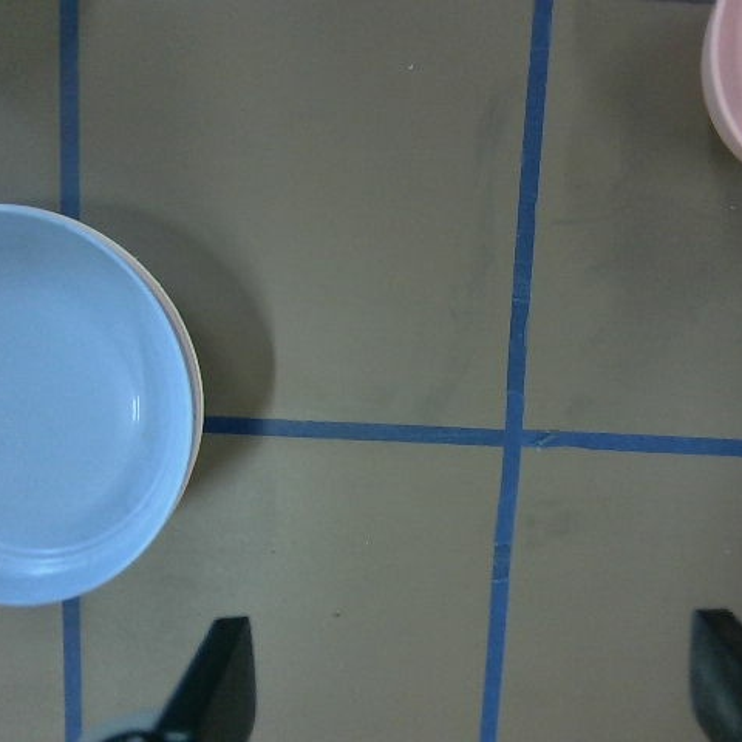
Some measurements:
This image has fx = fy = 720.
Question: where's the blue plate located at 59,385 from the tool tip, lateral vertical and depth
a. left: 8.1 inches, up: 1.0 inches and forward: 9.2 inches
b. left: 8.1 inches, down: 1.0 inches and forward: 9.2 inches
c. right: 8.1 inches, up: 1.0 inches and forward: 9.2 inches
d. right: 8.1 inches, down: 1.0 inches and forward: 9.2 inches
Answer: a. left: 8.1 inches, up: 1.0 inches and forward: 9.2 inches

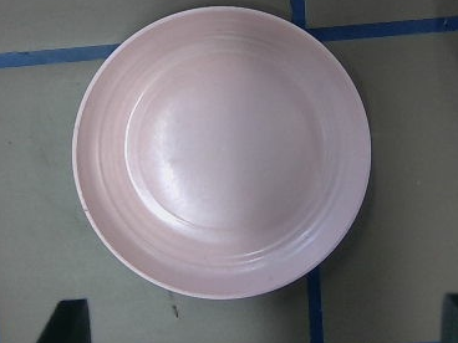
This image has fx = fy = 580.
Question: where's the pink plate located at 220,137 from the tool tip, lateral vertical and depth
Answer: left: 0.5 inches, up: 0.2 inches and forward: 10.0 inches

